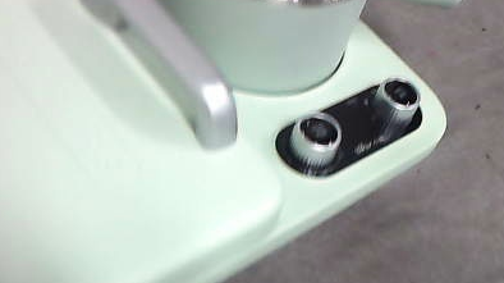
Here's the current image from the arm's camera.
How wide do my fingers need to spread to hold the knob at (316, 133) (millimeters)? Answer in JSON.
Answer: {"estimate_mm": 32}
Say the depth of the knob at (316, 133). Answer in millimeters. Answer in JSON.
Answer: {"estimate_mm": 387}
